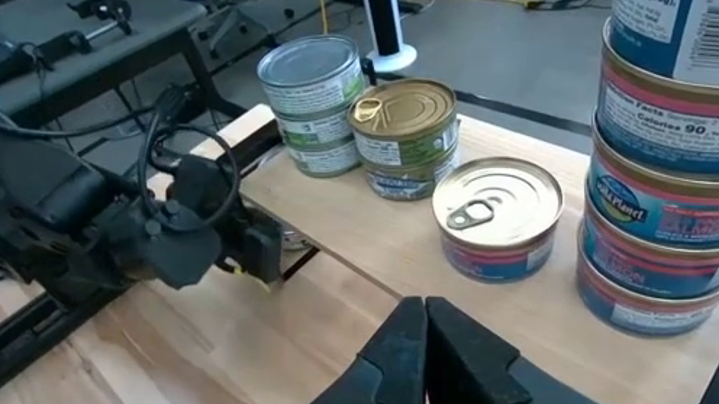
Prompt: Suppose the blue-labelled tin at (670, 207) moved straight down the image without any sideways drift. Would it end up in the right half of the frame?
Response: yes

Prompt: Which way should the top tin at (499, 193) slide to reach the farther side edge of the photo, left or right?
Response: left

